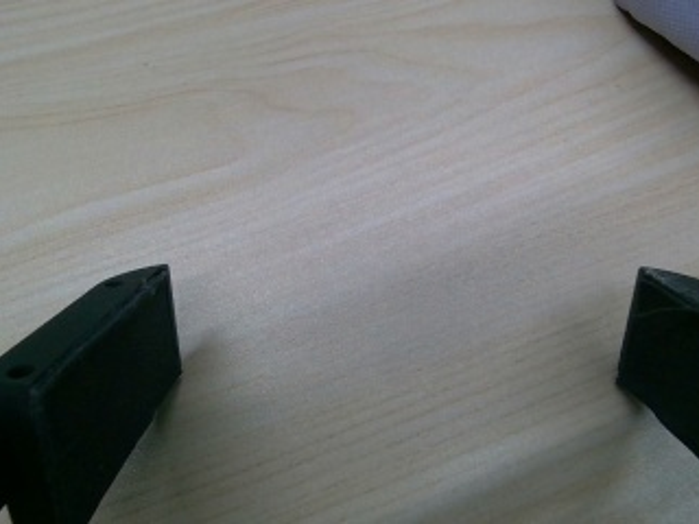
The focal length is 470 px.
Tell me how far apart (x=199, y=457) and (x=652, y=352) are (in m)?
0.086

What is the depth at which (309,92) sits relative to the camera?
0.461ft

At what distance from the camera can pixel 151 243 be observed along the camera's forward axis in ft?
0.383

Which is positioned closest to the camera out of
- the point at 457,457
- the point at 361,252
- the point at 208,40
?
the point at 457,457

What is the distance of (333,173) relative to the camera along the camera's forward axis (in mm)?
126

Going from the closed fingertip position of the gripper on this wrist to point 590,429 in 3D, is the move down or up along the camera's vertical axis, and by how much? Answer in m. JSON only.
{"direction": "down", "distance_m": 0.028}

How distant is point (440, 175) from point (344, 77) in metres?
0.045

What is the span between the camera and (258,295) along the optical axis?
110 mm

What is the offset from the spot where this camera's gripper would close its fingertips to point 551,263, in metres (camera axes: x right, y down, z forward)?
(0.037, -0.006, 0.001)

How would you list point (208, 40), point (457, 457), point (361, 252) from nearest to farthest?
point (457, 457), point (361, 252), point (208, 40)

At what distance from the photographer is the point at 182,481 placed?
0.092 meters

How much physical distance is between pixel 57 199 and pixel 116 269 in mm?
29

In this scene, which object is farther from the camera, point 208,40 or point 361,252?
point 208,40

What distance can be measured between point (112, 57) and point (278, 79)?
5.4cm

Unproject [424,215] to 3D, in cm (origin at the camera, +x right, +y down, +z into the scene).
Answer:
(1.9, -1.2, 12.0)

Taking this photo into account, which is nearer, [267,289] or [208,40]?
[267,289]

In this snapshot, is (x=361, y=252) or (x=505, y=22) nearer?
(x=361, y=252)

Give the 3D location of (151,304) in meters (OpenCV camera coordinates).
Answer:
(-0.033, 0.007, 0.079)

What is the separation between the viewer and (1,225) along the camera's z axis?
0.391 feet

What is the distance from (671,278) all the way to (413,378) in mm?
51

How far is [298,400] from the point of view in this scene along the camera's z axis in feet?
0.325

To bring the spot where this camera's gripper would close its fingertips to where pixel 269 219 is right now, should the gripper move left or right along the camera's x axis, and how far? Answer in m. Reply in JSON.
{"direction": "left", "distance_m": 0.032}

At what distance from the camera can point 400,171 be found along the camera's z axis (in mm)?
127

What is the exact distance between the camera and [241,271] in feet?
0.371

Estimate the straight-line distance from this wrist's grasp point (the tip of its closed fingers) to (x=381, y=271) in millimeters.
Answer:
6

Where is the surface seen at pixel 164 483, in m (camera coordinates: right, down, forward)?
(-0.036, 0.043, 0.092)

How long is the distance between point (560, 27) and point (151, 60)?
0.133 metres
